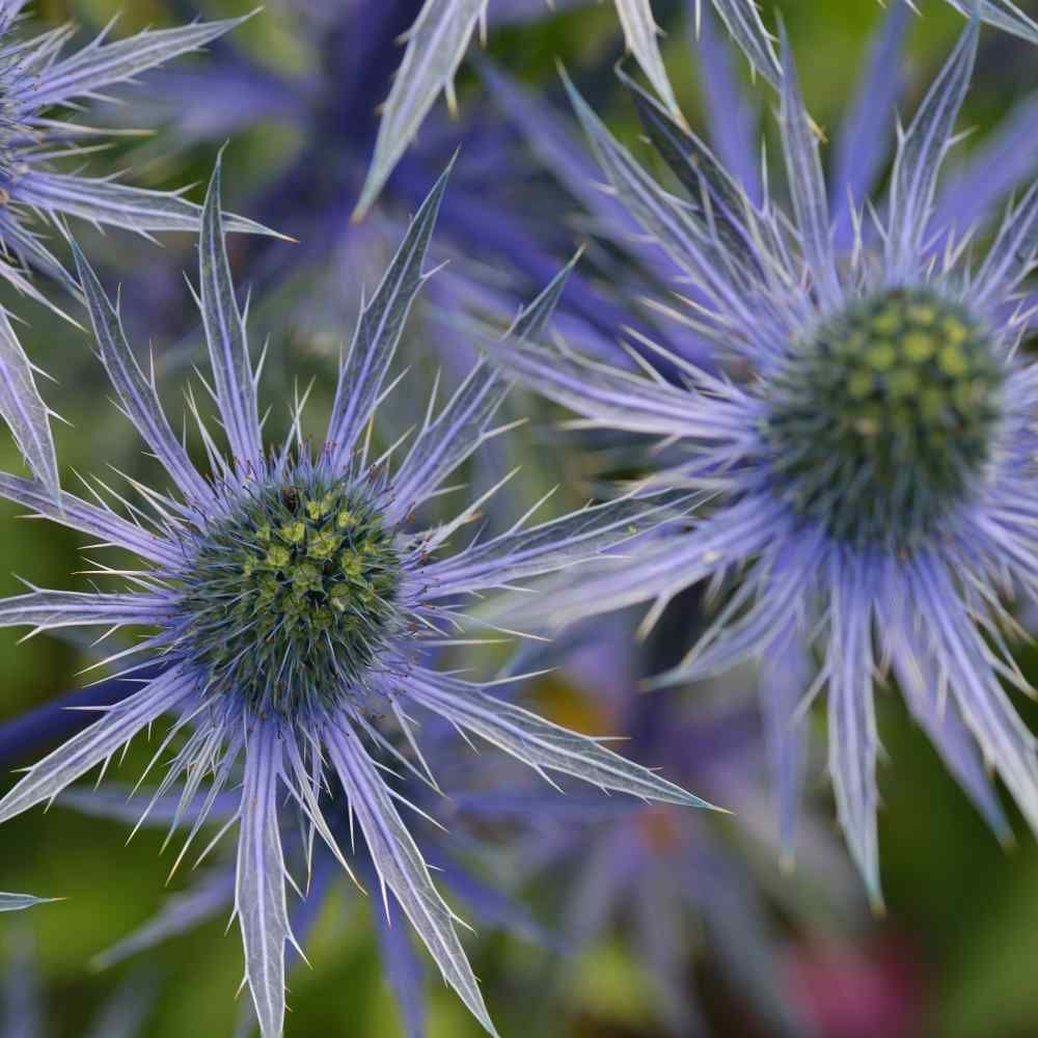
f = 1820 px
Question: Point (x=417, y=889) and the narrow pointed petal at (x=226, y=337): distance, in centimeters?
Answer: 5.0 centimeters.

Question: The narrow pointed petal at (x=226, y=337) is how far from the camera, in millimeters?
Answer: 156 millimeters.

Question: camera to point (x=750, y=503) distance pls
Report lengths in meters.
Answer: 0.164 meters.

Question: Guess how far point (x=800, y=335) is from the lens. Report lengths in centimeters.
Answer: 16.6 centimeters.

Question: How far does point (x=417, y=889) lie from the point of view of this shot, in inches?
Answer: 6.0 inches.

